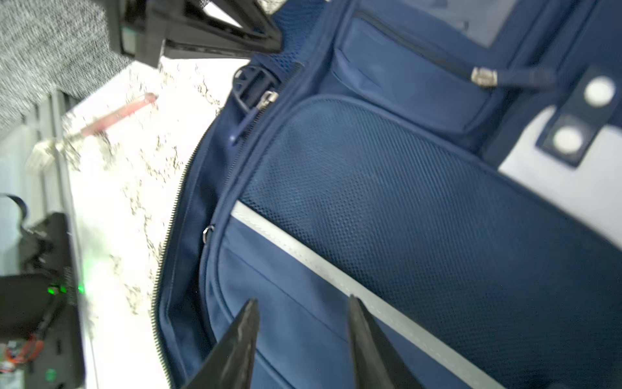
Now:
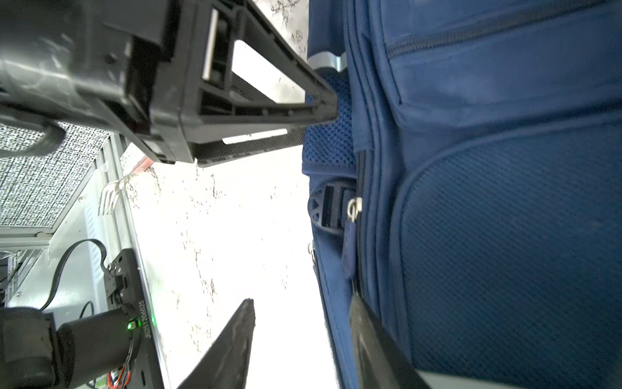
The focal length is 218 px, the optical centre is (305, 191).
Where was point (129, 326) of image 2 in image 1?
[50, 290]
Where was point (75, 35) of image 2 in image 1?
out of view
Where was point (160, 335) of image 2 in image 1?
[87, 303]
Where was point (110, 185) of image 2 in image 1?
[43, 143]
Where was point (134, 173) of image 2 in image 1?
[79, 135]
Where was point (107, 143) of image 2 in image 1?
[45, 101]
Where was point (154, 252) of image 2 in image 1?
[93, 216]
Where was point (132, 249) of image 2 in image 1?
[64, 213]
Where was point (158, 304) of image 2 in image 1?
[90, 270]
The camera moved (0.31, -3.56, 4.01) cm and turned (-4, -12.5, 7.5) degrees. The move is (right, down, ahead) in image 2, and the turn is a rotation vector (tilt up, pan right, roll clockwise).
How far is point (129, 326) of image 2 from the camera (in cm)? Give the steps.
Match in image 1: (50, 290)
Lens distortion: small, but non-square pixels can throw off triangulation
Depth ≈ 26.8 cm
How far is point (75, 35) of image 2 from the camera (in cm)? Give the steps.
Match in image 1: out of view, so can't triangulate
Depth ≈ 7.4 cm
